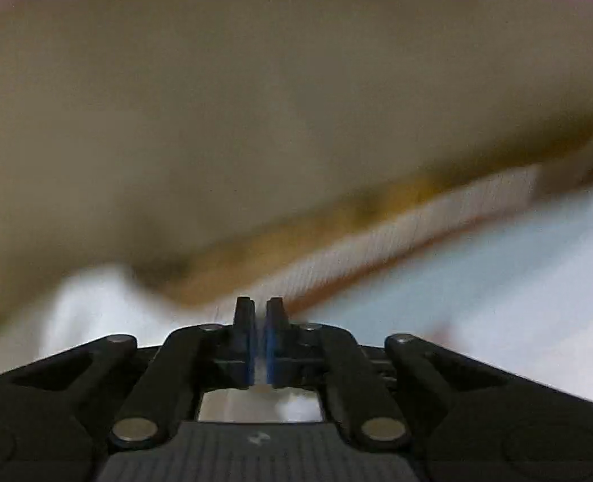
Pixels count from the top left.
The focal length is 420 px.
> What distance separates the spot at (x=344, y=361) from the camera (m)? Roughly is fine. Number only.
0.09
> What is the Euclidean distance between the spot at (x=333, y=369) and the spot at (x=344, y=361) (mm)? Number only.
4
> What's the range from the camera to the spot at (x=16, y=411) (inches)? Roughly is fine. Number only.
2
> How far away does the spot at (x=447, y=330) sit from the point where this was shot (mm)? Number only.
182
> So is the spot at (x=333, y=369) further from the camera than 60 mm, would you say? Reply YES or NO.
YES
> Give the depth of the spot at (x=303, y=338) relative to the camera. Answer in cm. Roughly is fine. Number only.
11
